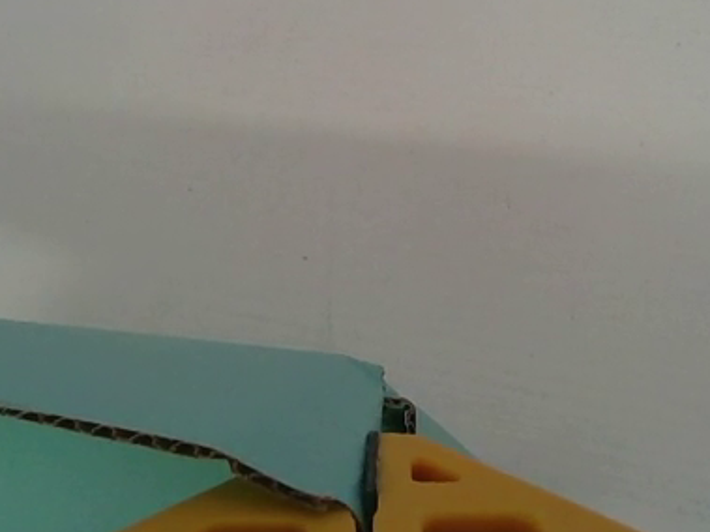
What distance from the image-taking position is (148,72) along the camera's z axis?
0.851 ft

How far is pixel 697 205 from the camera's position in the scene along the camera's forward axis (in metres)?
0.203

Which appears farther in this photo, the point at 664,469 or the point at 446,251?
the point at 446,251

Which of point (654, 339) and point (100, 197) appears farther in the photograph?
point (100, 197)

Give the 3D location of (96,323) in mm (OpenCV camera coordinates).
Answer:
(-80, 17, 231)

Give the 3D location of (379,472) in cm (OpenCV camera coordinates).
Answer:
(0.3, 2.3, 8.4)

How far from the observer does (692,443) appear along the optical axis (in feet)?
0.607

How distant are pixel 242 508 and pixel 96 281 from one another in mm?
175

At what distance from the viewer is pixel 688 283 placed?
19.7 cm

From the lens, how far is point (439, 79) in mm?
233

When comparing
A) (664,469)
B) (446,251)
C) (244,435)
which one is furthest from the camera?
(446,251)

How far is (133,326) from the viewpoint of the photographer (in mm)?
228

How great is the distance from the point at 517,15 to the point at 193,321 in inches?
5.63

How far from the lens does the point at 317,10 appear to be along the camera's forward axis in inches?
9.95

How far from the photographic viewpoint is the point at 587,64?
22.4 cm

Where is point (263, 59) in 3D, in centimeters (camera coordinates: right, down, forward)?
(-3.2, -7.2, 25.1)

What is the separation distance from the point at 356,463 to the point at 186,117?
0.188 meters

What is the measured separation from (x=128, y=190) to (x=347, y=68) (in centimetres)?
8.4

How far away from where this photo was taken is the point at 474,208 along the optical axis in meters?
0.217

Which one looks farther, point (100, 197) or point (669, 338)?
point (100, 197)

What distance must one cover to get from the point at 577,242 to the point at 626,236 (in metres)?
0.014

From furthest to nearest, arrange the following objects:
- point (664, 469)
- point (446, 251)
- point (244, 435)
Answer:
point (446, 251)
point (664, 469)
point (244, 435)
